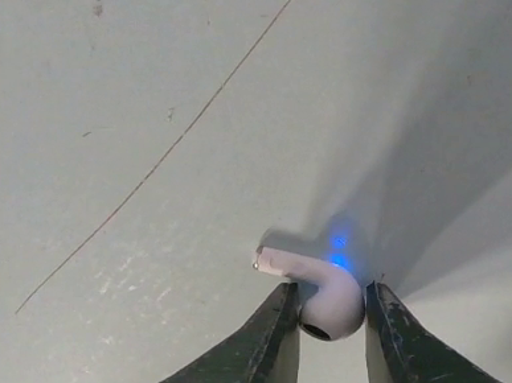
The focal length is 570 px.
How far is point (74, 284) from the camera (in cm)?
15.3
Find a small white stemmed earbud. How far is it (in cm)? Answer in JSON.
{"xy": [331, 318], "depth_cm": 14.1}
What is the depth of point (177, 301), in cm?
15.4
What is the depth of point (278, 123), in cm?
12.7
